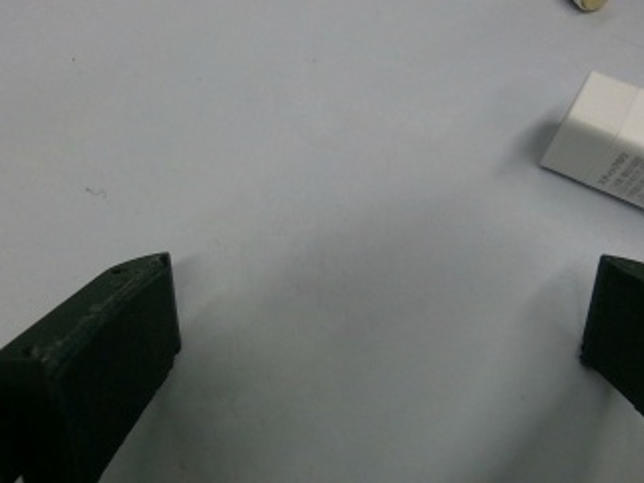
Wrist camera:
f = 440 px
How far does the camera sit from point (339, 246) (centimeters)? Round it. 11 centimeters
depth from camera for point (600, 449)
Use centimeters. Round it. 9 centimeters
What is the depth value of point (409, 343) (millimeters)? 99 millimeters
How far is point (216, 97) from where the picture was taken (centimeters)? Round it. 13 centimeters
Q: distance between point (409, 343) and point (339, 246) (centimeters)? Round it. 3 centimeters
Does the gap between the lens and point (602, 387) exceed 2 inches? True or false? true
